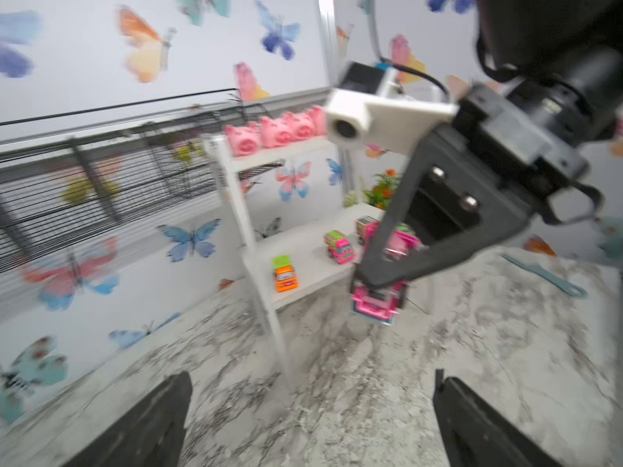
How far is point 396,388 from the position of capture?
0.379 m

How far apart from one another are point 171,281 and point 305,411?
1.336ft

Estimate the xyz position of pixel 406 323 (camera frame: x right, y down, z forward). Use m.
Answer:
(0.174, 0.155, 0.481)

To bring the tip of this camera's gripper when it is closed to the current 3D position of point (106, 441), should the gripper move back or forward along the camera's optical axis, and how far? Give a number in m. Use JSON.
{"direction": "back", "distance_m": 0.033}

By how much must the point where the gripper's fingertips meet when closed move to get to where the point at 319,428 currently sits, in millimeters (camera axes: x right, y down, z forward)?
(11, 194, 255)

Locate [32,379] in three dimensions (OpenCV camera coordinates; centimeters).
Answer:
(-50.3, 24.6, 46.3)

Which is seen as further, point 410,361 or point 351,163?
point 351,163

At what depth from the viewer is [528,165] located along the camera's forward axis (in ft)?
0.348

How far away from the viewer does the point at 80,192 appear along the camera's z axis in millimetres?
464

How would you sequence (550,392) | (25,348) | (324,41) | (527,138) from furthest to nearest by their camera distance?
1. (324,41)
2. (25,348)
3. (550,392)
4. (527,138)

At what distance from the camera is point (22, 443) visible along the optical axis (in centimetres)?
40.0

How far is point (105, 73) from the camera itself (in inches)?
18.39

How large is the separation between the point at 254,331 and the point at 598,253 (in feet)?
2.473

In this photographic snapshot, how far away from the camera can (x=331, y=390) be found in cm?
39.3

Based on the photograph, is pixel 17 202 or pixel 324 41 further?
pixel 324 41

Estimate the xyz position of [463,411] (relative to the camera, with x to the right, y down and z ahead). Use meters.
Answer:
(0.042, 0.046, 0.071)

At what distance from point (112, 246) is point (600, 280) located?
932mm

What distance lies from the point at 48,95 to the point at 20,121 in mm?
56

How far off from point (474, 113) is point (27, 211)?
0.610 meters

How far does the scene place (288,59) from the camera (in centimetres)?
71.5

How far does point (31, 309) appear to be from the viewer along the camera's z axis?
0.447 meters

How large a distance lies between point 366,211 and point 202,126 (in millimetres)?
397

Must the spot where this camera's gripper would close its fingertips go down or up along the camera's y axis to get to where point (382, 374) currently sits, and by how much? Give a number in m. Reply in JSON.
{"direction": "down", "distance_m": 0.152}

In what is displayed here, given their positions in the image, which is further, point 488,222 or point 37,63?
point 37,63

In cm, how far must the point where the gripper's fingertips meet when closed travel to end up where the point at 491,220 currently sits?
9.6

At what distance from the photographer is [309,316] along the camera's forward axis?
21.25 inches

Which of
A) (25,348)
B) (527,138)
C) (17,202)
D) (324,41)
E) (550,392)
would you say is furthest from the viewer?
(324,41)
